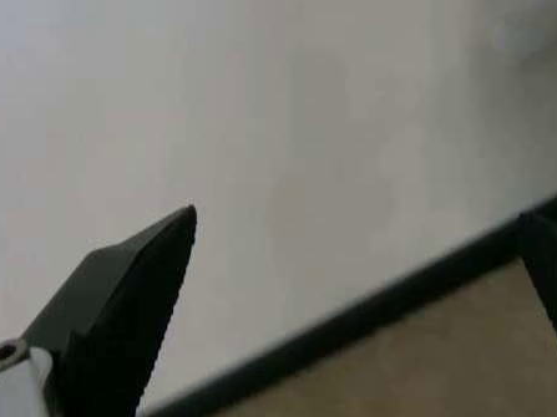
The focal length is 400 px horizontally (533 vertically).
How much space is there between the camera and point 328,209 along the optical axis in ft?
1.404

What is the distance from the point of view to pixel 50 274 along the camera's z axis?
0.436 m

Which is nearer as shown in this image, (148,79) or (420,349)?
(148,79)

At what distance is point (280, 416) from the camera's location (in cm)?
51.8

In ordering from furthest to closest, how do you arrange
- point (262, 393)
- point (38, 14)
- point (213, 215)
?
point (262, 393) → point (213, 215) → point (38, 14)

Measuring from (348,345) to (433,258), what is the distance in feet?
0.457

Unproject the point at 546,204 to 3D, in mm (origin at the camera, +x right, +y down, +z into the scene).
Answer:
(322, -4, 450)

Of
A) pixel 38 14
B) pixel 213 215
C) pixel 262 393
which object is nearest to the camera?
pixel 38 14

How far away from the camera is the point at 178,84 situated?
0.361 meters

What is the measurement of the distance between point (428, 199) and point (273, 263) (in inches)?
7.08

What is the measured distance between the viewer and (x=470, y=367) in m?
0.438

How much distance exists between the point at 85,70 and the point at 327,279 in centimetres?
28.7

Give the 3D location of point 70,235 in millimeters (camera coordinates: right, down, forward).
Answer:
(-202, 21, 418)

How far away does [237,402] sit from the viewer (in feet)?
1.800

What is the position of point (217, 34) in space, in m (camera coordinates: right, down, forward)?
(-0.050, -0.109, 0.345)

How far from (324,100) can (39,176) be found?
26.5 cm

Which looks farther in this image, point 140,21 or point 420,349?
point 420,349

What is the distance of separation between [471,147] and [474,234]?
0.094m

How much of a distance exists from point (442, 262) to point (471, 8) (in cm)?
22.4

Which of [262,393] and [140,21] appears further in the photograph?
[262,393]

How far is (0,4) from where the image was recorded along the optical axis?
328 millimetres

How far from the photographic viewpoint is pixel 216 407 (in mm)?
550

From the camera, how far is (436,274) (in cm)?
47.9
